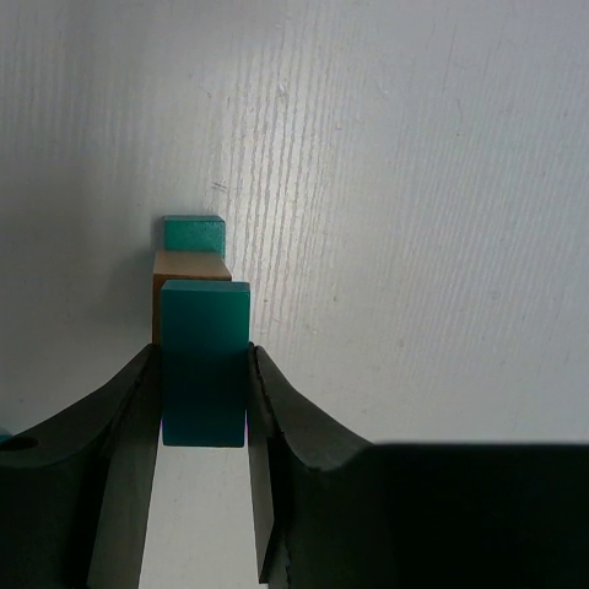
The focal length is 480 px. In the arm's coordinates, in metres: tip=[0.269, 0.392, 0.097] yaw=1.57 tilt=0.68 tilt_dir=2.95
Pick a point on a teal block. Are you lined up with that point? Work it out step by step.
Teal block: at (205, 313)
Going straight down, the gripper lands at: (205, 355)
Gap right in the picture: about -0.001 m
Gap up in the picture: about 0.016 m
Picture right, in the arm's axes = (cos(yaw), sin(yaw)) = (cos(1.57), sin(1.57)) = (0.001, 1.000)
Picture up, in the arm's axes = (-sin(yaw), cos(yaw)) = (-1.000, 0.001)
Move = gap right * picture right + gap up * picture up = -0.001 * (0.001, 1.000) + 0.016 * (-1.000, 0.001) = (-0.016, -0.001) m
Target = tip + move = (0.269, 0.392) + (-0.016, -0.001) = (0.253, 0.391) m
Distance to move = sqrt((-0.016)^2 + (-0.001)^2) = 0.016 m
Lined up (within 0.02 m)? 0.016 < 0.02, so yes
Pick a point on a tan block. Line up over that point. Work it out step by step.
Tan block: at (172, 264)
Going straight down, the gripper lands at: (205, 355)
Gap right in the picture: about -0.009 m
Gap up in the picture: about 0.024 m
Picture right, in the arm's axes = (cos(yaw), sin(yaw)) = (cos(1.57), sin(1.57)) = (0.001, 1.000)
Picture up, in the arm's axes = (-sin(yaw), cos(yaw)) = (-1.000, 0.001)
Move = gap right * picture right + gap up * picture up = -0.009 * (0.001, 1.000) + 0.024 * (-1.000, 0.001) = (-0.024, -0.009) m
Target = tip + move = (0.269, 0.392) + (-0.024, -0.009) = (0.245, 0.383) m
Distance to move = sqrt((-0.024)^2 + (-0.009)^2) = 0.026 m
Already lined up (within 0.02 m)? 0.026 >= 0.02, so no
